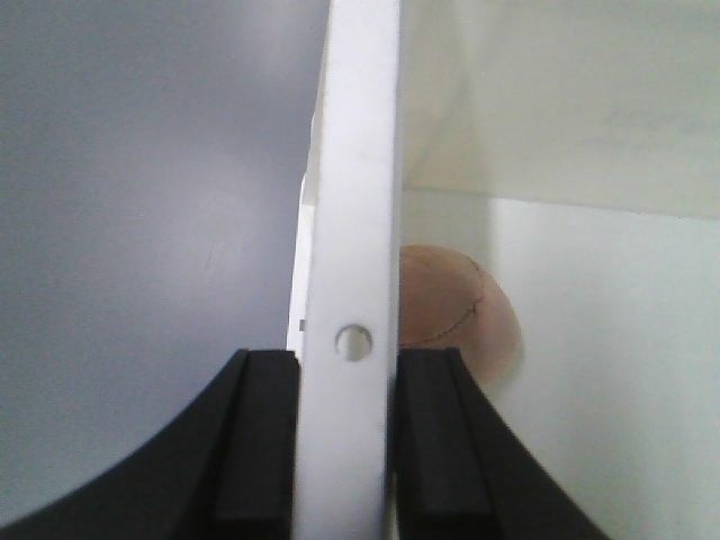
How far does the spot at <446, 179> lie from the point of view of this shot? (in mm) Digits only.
372
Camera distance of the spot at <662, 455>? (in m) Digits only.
0.318
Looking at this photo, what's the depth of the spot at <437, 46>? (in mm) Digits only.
224
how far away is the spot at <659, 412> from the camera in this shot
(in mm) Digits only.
328
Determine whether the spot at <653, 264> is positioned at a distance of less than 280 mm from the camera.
no
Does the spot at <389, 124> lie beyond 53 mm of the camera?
yes
